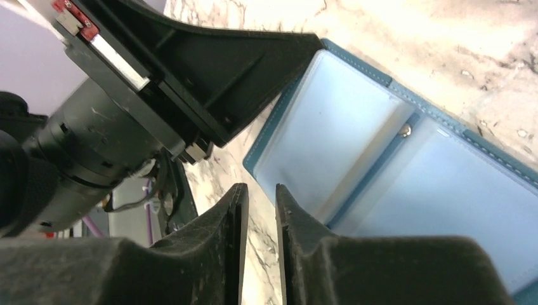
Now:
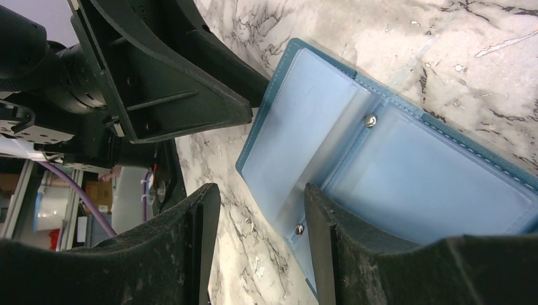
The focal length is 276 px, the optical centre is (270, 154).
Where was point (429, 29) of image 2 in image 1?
[484, 84]
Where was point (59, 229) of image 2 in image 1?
hidden
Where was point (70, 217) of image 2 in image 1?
hidden
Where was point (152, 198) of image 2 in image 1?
[157, 207]
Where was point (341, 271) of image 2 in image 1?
on the gripper
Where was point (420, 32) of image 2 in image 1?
[473, 85]
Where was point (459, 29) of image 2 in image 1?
[523, 90]
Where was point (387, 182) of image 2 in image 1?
hidden
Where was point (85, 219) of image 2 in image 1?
hidden
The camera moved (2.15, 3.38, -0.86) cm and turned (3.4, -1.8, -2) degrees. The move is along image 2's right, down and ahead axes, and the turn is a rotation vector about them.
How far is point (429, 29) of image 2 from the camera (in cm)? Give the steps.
In image 1: (484, 84)
Lens distortion: small
Corrected for the turn = (484, 84) rotated by (-3.4, 1.8, 2) degrees = (497, 107)
Parallax in y = 107 - 29 = 78 px
Pixels from centre = 107 - 154 = -47 px
Depth = (focal length * move down - pixels from centre * move ahead) / parallax = (276 * 3.38 - (-47) * (-0.86)) / 78 = (932.88 - 40.42) / 78 = 892.46 / 78 = 11.4 cm
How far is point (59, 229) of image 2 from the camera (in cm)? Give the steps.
In image 1: hidden, so can't triangulate
Depth by eye ≈ 221.7 cm
